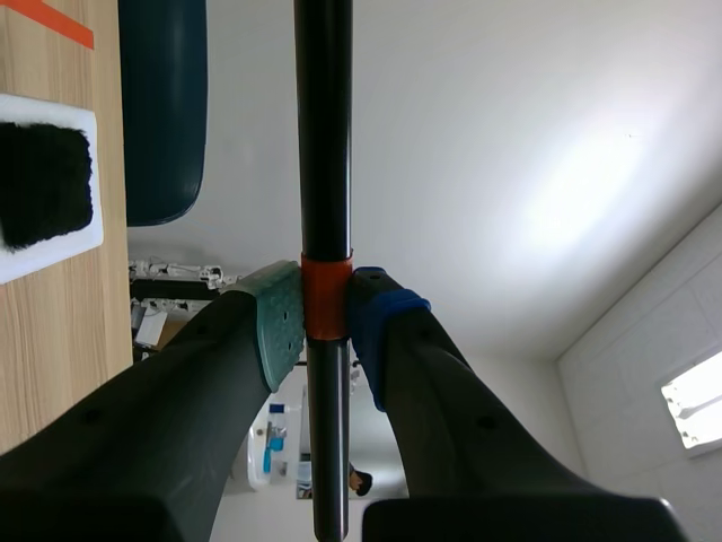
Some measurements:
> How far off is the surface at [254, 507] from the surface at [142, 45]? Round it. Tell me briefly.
About 213 centimeters apart.
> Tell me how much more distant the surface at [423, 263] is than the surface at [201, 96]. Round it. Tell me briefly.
My estimate is 129 centimeters.
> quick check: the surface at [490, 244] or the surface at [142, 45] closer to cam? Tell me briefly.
The surface at [142, 45] is nearer.
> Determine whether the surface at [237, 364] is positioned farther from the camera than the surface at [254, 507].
No.
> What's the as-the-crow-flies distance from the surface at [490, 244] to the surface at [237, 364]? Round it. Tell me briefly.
Straight line: 187 centimeters.
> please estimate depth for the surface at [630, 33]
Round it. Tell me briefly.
I'd say 122 centimeters.
